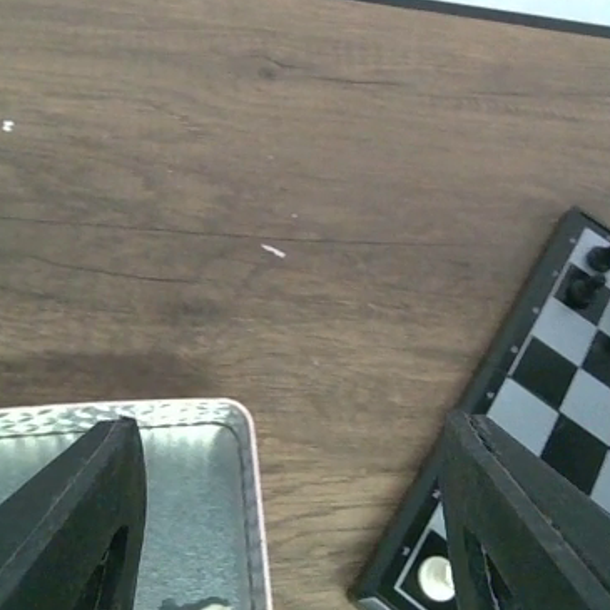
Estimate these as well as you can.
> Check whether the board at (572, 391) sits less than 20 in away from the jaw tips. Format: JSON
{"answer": true}
